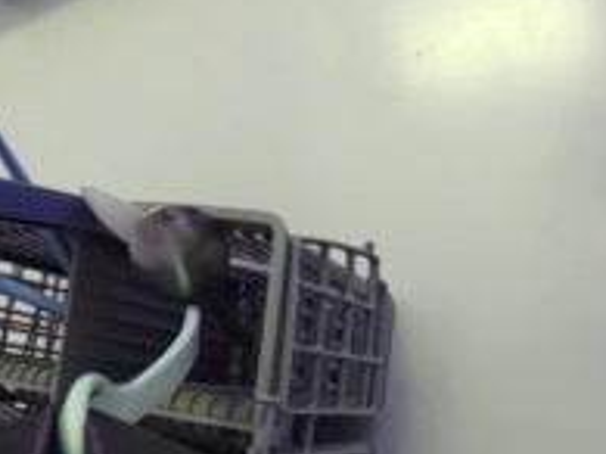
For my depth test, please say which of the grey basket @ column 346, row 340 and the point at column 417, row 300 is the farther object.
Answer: The point at column 417, row 300
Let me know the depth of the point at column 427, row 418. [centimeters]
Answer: 28.0 centimeters
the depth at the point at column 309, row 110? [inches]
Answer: 13.2 inches
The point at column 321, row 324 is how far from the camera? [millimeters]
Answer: 209 millimeters
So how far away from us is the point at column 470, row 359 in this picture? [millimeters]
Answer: 278 millimeters
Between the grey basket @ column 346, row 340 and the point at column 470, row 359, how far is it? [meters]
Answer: 0.078 meters
